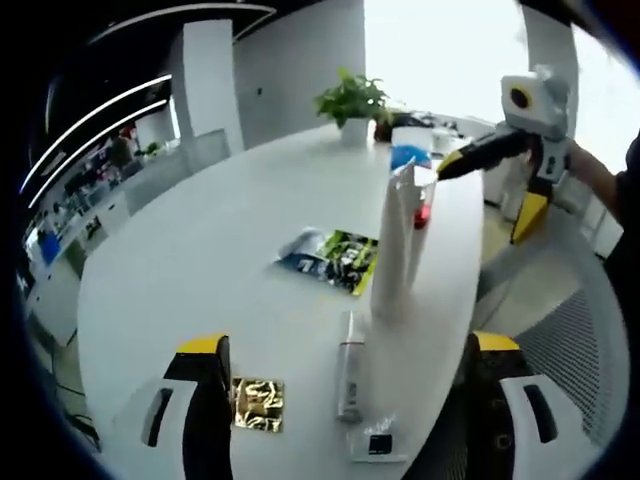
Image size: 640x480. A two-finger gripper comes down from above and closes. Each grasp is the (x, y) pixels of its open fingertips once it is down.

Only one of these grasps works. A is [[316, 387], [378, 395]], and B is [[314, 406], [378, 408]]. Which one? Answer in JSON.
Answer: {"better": "A", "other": "off_balance"}

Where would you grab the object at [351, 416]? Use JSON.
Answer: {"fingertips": [[328, 361], [372, 362]]}

